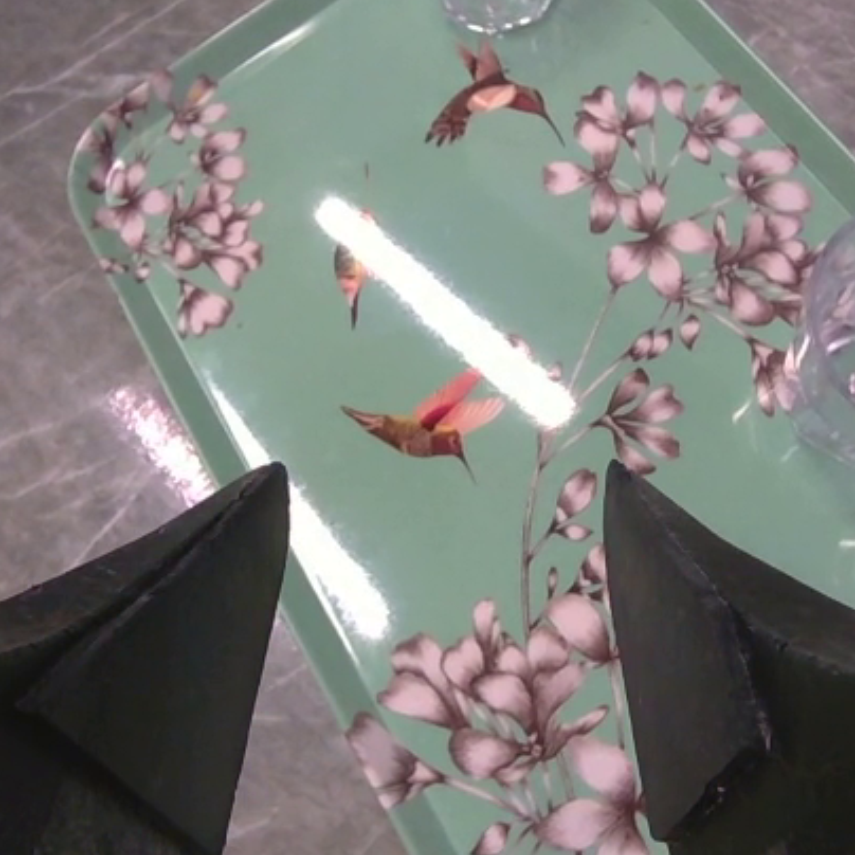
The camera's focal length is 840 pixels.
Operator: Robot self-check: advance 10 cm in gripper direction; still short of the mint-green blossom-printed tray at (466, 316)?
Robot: Yes.
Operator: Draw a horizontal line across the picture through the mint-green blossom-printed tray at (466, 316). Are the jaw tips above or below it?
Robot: Below.
